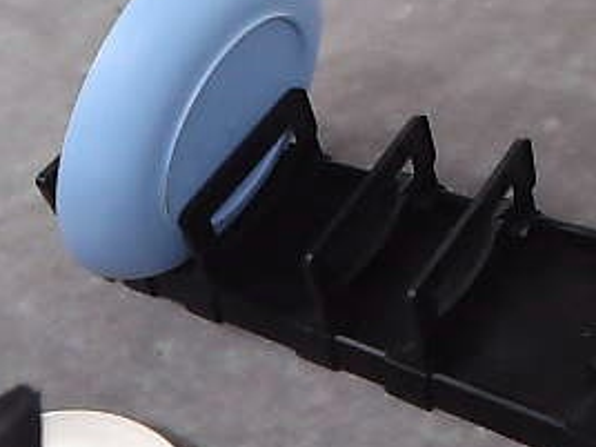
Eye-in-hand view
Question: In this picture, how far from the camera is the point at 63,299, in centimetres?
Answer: ~58.9 cm

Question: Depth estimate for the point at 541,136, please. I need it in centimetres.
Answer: ~56.5 cm

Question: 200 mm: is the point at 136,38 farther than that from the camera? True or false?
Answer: true

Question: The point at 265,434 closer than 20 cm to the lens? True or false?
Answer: false

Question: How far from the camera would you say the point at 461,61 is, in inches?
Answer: ~24.9 in

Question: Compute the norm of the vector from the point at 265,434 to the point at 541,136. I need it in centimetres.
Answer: ~22.9 cm

